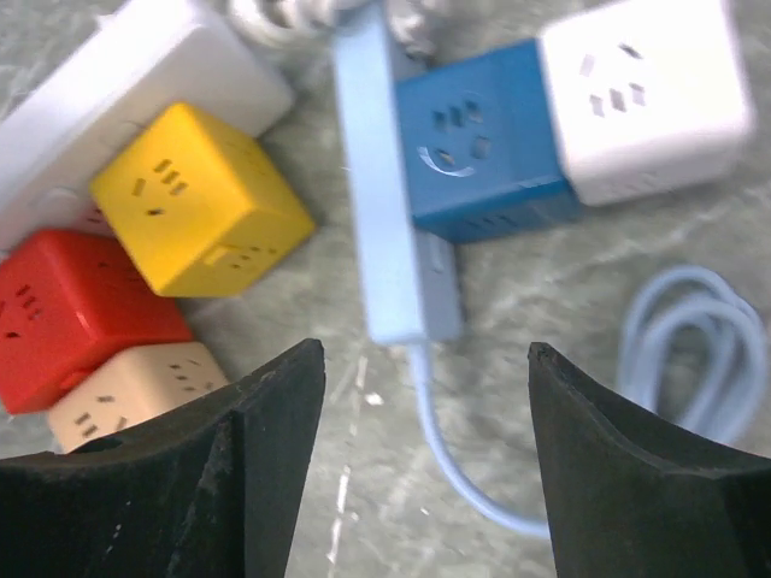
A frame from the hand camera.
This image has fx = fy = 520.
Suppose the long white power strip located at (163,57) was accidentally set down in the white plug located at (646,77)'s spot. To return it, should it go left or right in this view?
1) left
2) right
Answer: 1
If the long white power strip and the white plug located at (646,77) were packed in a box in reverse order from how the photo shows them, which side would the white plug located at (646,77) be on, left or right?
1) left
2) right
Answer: 1
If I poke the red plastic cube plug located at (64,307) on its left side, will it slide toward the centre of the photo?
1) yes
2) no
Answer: 1
